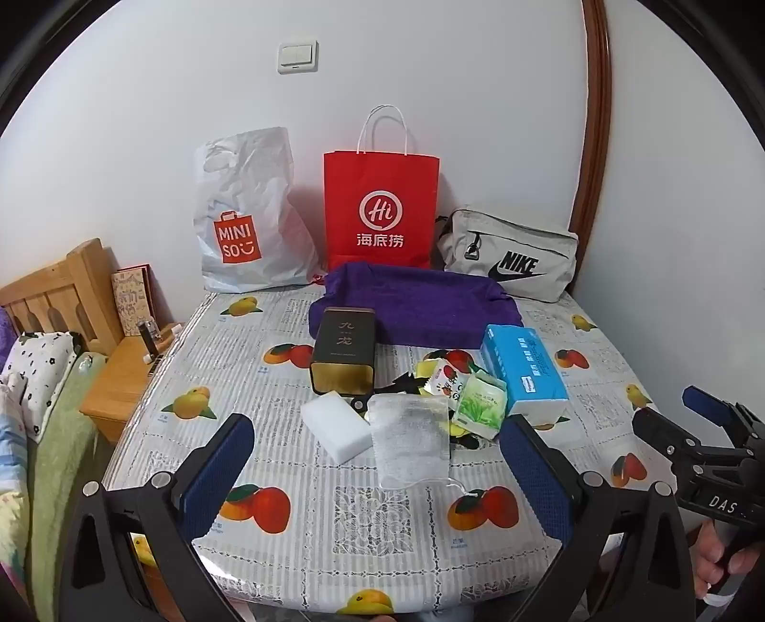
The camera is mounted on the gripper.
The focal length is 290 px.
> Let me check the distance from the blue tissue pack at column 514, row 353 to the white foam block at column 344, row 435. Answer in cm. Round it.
26
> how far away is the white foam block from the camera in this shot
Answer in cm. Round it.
30
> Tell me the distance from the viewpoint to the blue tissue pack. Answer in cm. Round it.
38
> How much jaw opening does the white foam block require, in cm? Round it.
5
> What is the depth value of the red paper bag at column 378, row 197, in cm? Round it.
54
